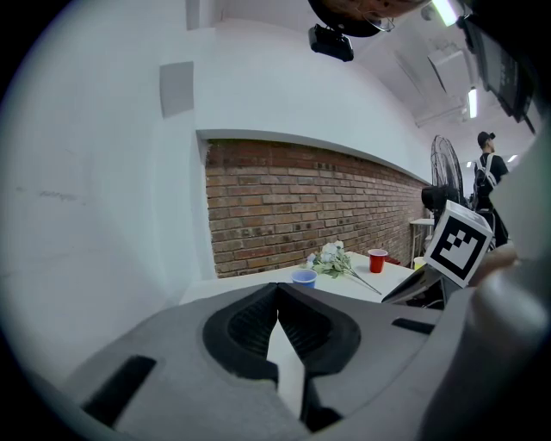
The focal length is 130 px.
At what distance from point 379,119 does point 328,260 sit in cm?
147.5

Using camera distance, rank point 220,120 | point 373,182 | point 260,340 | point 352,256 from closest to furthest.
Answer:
point 260,340, point 220,120, point 352,256, point 373,182

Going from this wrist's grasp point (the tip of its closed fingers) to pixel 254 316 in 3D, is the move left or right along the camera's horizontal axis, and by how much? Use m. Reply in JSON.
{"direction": "left", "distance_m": 0.022}

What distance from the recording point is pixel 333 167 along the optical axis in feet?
2.948

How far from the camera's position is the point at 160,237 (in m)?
0.395

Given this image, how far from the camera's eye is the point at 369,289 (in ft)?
1.039

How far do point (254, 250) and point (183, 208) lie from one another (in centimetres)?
42.3

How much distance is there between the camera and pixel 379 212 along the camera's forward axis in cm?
110.3

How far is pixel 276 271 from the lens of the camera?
1.716 feet

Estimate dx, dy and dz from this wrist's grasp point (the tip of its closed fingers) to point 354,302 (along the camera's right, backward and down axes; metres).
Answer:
(0.041, 0.044, -0.001)

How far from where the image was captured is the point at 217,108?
0.483 meters

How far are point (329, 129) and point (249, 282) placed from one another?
3.104 feet

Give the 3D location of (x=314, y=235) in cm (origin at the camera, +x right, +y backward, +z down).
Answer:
(25.8, -84.5, 10.3)

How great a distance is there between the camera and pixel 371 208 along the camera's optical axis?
1056 millimetres

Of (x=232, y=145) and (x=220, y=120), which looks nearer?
(x=220, y=120)

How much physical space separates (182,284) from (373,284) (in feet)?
2.279

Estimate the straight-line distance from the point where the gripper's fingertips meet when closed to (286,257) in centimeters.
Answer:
69.6

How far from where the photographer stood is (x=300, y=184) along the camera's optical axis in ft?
2.650

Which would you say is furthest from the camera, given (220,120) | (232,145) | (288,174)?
(288,174)

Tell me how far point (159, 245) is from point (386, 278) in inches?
32.96

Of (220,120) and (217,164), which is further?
(217,164)

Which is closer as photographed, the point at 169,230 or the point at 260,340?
the point at 260,340

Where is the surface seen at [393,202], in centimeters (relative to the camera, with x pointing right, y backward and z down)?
(139.2, -122.2, -20.6)

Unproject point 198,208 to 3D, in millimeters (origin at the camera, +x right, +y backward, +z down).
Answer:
(-352, -537, -52)

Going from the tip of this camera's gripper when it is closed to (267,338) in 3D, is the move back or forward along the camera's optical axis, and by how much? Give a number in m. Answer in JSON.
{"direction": "back", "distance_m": 0.025}

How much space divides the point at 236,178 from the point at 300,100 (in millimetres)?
624

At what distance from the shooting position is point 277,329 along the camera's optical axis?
0.761ft
